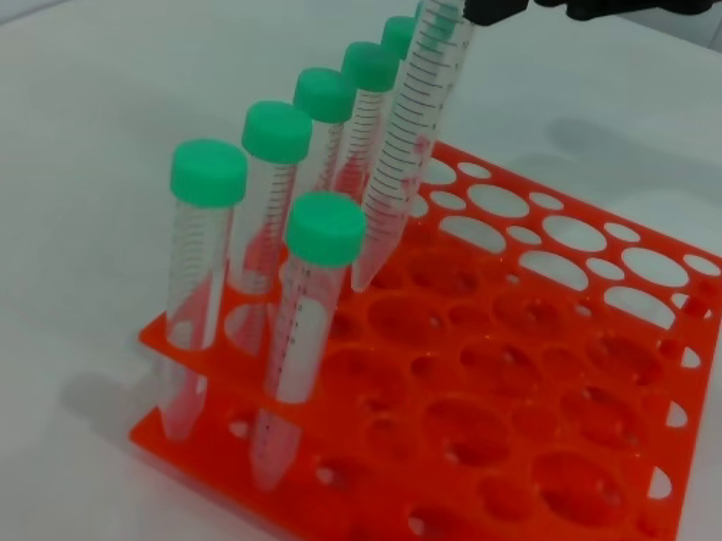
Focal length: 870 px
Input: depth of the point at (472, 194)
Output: 48.9 centimeters
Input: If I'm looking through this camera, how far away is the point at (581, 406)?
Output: 30.7 centimeters
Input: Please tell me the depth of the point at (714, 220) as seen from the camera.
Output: 53.8 centimeters
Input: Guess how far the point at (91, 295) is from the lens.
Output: 35.6 centimeters
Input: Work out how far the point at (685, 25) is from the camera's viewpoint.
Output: 82.9 centimeters
